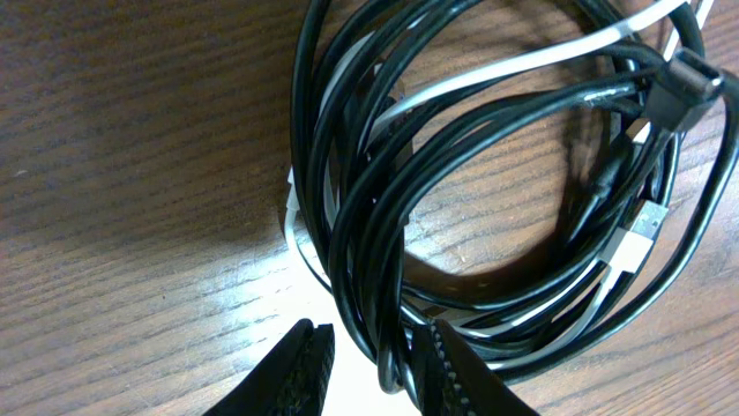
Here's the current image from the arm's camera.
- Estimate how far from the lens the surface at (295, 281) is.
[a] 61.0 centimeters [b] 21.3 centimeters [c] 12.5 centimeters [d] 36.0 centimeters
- [c] 12.5 centimeters
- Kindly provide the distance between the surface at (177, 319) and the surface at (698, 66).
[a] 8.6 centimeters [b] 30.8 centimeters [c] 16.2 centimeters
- [c] 16.2 centimeters
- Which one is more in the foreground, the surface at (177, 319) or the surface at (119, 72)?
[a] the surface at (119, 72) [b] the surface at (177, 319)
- [a] the surface at (119, 72)
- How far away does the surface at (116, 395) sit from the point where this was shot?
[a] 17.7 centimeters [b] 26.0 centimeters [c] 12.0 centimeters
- [c] 12.0 centimeters
